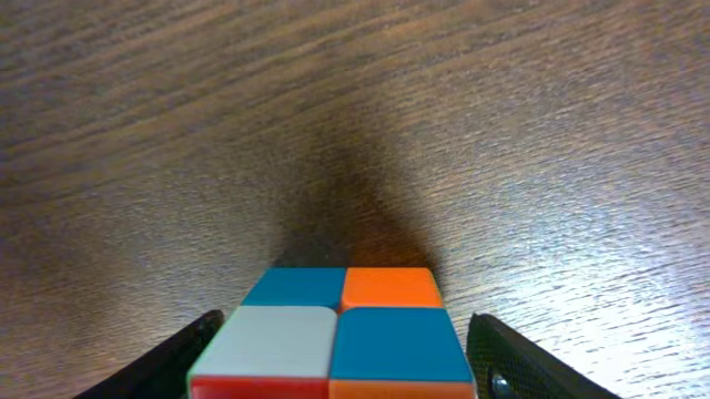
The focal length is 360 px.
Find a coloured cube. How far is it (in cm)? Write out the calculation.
Position in the image: (395, 287)
Edges: (343, 288), (436, 286)
Apparent span = √((436 − 343)² + (288 − 286)²) = 93 px
Physical span ≈ 2.4 cm
Distance = focal length × physical span / apparent span = 360 × 2.4 / 93 = 9.3 cm
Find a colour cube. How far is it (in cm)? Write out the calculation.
Position in the image: (336, 333)
Edges: (217, 333), (454, 333)
Apparent span = 454 − 217 = 237 px
Physical span ≈ 4.8 cm
Distance = focal length × physical span / apparent span = 360 × 4.8 / 237 = 7.3 cm
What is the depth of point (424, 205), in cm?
10.5
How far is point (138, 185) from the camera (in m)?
0.109
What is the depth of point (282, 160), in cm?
10.5
